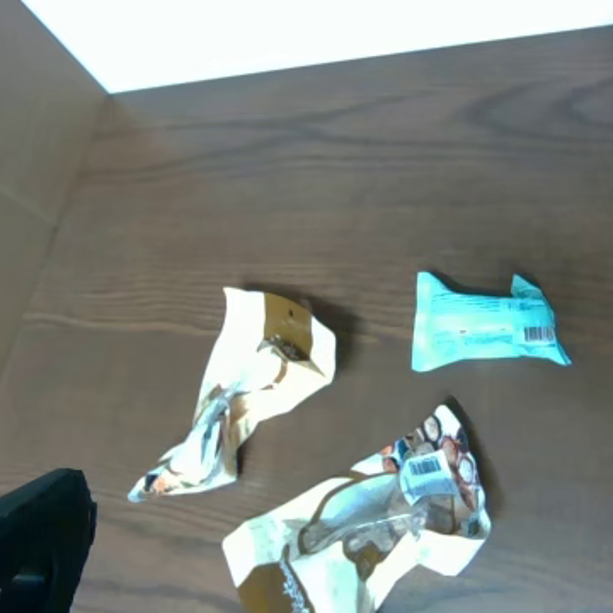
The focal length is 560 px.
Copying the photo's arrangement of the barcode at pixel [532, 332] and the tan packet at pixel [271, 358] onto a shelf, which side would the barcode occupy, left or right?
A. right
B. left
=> A.
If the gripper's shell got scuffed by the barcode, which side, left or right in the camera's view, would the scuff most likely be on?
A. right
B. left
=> A.
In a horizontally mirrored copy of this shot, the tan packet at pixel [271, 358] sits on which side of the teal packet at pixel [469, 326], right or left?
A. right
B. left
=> A.
